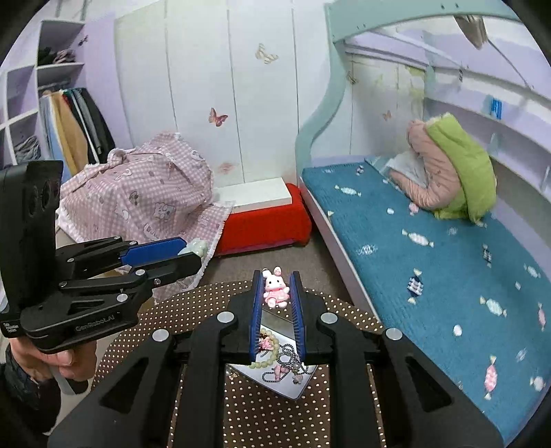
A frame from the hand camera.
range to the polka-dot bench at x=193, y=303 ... 14 in
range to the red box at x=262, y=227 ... 51 in
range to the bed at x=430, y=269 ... 27 in
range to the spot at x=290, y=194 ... 50 in
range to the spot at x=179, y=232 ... 42 in
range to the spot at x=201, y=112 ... 45 in
